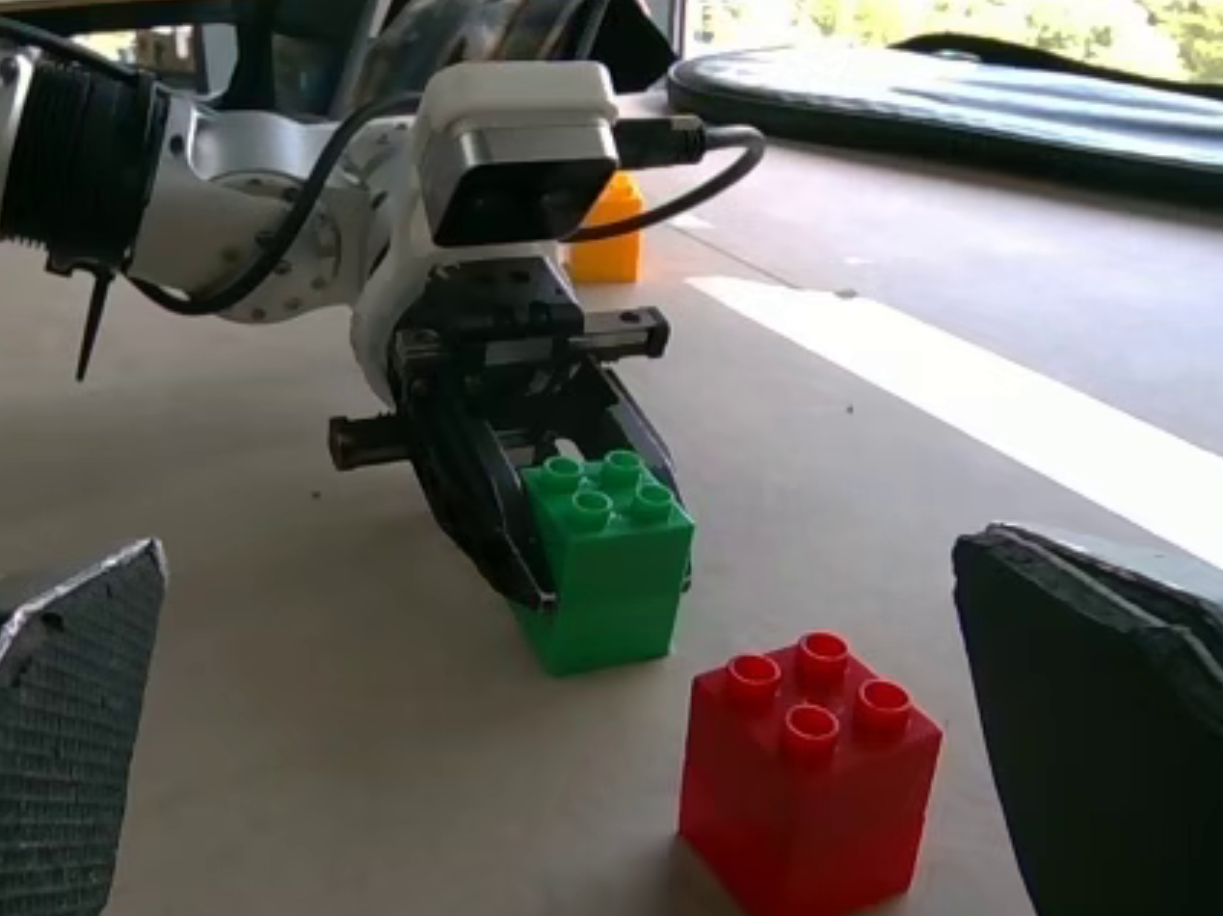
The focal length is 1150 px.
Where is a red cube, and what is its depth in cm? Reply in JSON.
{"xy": [808, 784], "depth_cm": 18.3}
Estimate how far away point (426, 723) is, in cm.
25.1
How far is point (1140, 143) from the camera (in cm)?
61.5
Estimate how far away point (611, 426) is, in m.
0.30
